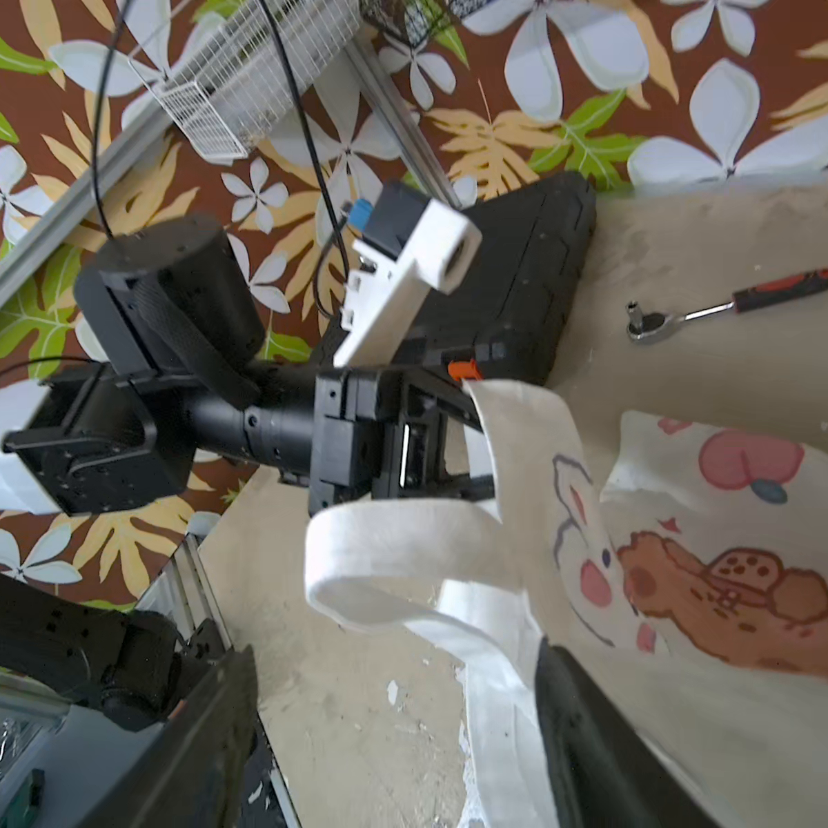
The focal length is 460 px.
forward fingertip travel left to the cloth at column 813, row 645 - 0.10m
end effector lateral offset to the cloth at column 813, row 645 - 0.21m to the right
